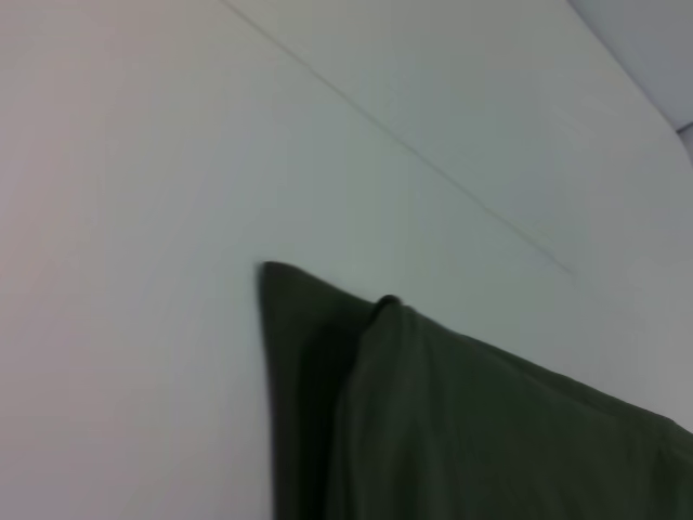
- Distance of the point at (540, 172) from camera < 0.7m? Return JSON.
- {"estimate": true}
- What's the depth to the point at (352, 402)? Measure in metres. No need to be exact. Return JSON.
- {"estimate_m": 0.26}
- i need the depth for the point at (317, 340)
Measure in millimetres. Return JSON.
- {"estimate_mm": 266}
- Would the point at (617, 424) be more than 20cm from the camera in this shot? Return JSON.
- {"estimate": true}
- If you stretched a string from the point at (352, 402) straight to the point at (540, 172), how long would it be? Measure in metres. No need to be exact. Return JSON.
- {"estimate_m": 0.36}
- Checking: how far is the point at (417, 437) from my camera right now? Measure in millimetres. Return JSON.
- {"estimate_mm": 273}
